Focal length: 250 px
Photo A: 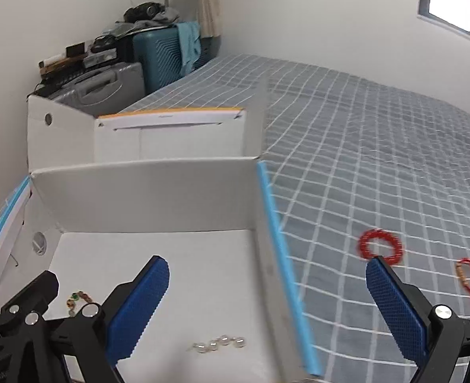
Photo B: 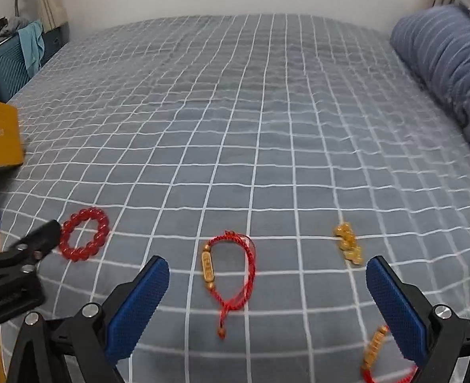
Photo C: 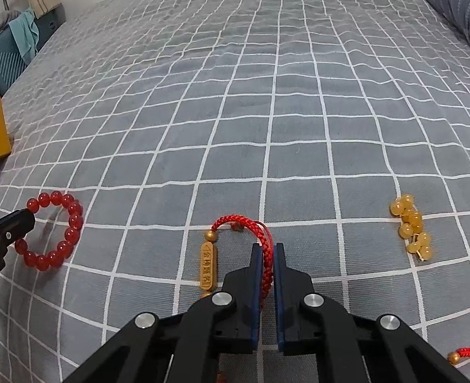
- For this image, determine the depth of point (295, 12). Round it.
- About 38 cm
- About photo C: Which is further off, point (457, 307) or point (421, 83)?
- Point (421, 83)
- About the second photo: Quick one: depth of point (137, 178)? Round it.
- About 30 cm
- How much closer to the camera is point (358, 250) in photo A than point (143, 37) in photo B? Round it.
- 41 cm
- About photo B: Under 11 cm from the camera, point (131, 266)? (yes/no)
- No
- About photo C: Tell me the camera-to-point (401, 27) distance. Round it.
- About 33 cm
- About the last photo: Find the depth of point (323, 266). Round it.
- About 13 cm
